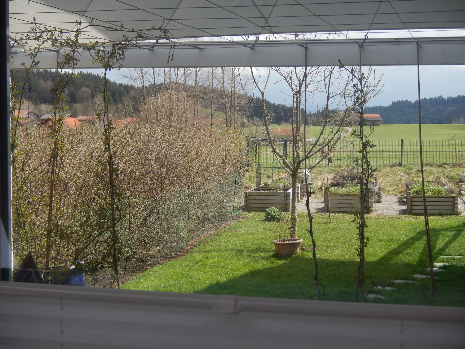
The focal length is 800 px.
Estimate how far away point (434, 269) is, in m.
11.940
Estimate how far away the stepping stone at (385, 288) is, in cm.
1056.7
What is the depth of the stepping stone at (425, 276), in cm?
1141.6
